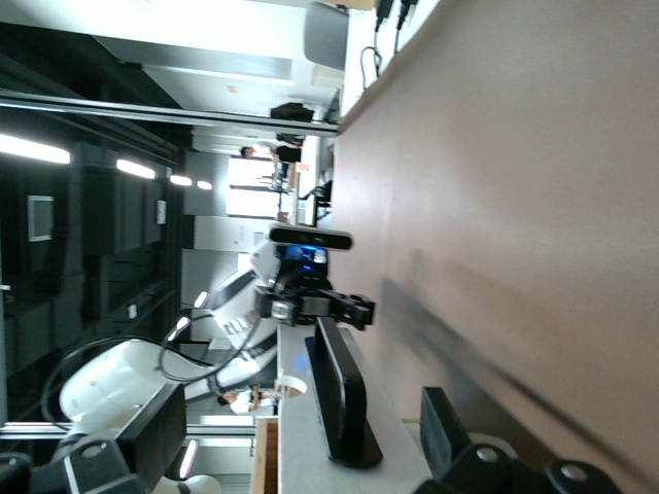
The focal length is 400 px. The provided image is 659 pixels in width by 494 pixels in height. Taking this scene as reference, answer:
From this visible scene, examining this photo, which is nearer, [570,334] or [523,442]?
[570,334]

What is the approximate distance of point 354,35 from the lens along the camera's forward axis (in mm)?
1222

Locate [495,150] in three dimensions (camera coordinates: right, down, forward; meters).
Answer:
(0.148, -0.089, 0.358)

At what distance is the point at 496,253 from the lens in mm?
355

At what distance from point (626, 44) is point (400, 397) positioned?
51.3 cm

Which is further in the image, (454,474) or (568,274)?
(568,274)

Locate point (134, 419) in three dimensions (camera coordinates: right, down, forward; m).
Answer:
(-0.060, 0.052, 0.119)

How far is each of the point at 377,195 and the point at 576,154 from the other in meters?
0.562

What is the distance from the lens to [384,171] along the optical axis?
763mm

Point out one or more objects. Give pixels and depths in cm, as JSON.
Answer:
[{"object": "handle", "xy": [341, 401], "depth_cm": 22.0}]

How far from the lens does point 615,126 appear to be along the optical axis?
0.715ft

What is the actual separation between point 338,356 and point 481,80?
0.309 metres

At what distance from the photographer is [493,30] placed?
36.8cm

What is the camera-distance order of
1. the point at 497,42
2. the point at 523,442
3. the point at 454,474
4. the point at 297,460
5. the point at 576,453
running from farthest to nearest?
the point at 497,42 → the point at 523,442 → the point at 576,453 → the point at 297,460 → the point at 454,474

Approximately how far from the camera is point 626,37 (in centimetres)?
21.7

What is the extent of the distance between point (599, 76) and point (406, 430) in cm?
23.9

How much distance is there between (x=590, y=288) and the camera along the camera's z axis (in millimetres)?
232

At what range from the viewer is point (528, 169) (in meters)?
0.306
